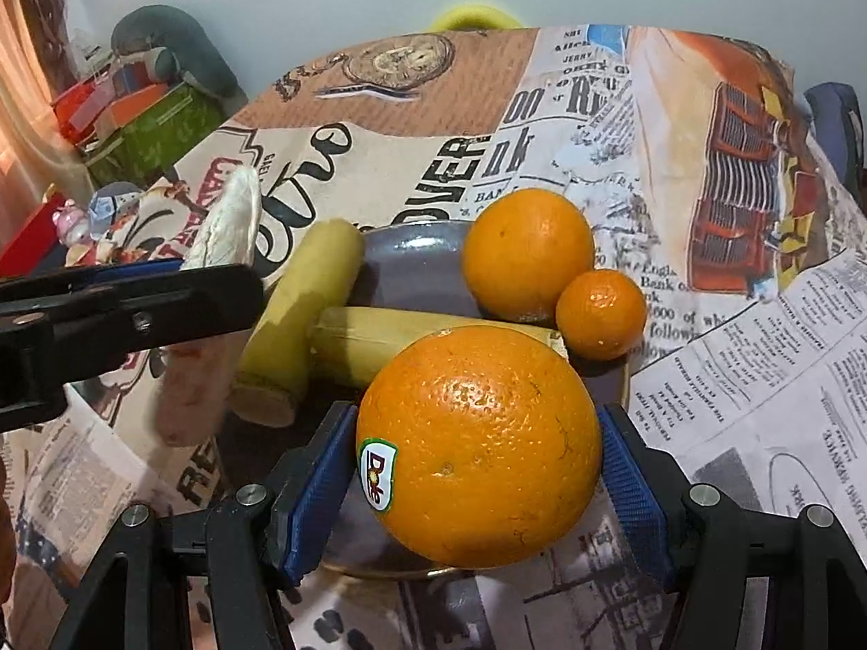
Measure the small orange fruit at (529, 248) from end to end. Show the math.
Actual span ≈ 6.0 cm
Opposite edges: (483, 305), (569, 201)
Span in pixels = √((569 − 483)² + (305 − 201)²) = 135 px
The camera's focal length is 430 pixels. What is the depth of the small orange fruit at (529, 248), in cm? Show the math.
Depth = focal length × actual span ÷ span in pixels = 430 × 6.0 ÷ 135 = 19.1 cm
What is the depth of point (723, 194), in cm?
23.7
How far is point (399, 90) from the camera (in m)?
0.404
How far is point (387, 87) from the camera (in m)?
0.407
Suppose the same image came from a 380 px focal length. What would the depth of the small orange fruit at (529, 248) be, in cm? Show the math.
Depth = focal length × actual span ÷ span in pixels = 380 × 6.0 ÷ 135 = 16.9 cm
